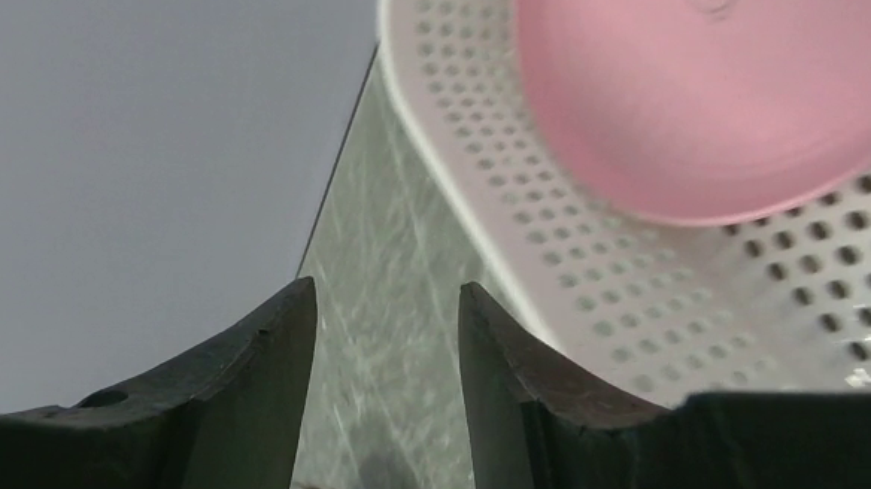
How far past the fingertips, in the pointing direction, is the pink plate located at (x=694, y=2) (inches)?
5.6 inches

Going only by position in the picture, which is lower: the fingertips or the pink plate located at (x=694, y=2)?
the fingertips

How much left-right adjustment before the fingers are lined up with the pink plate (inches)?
4.8 inches to the right

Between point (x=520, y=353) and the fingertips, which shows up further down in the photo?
point (x=520, y=353)

